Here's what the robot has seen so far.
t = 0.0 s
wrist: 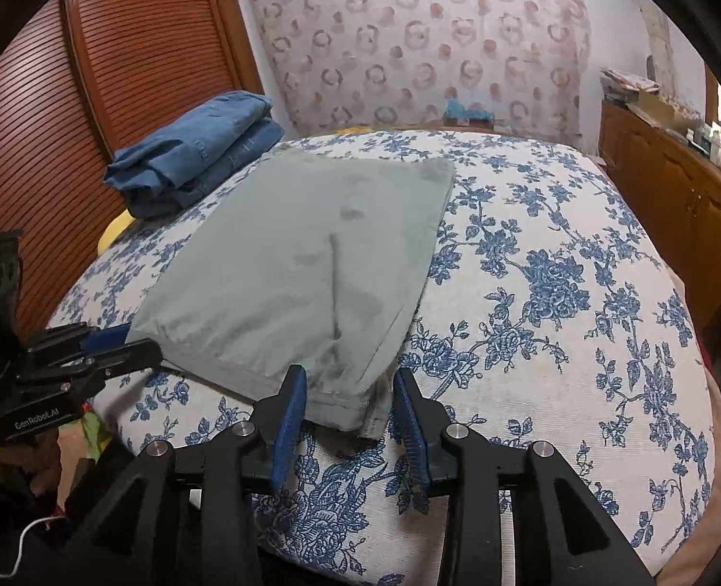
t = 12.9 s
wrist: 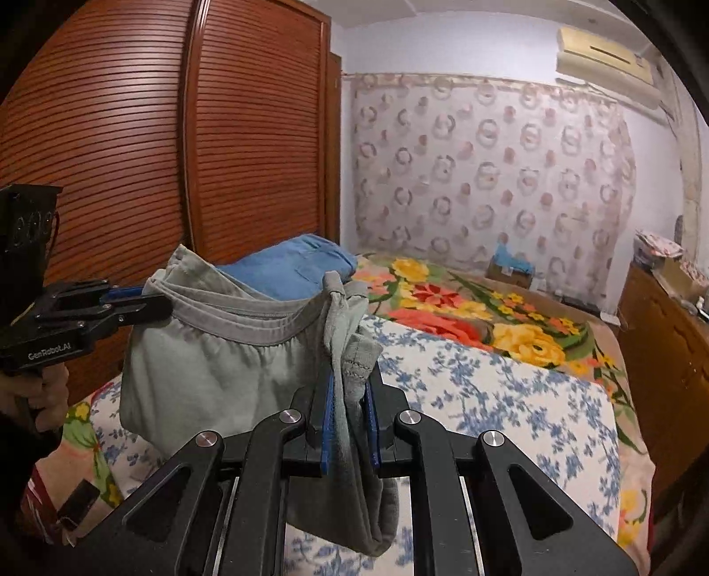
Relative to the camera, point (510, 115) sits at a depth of 134.4cm.
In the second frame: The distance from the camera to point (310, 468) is 6.4cm.
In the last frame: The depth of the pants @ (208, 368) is 15.4cm.
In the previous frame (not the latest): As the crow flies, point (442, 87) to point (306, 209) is 195.8cm.
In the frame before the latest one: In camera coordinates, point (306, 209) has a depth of 24.3cm.
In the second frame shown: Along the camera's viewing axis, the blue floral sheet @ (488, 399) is 30.6cm out.
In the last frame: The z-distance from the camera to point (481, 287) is 123.5cm.
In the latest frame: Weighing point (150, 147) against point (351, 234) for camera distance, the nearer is point (150, 147).
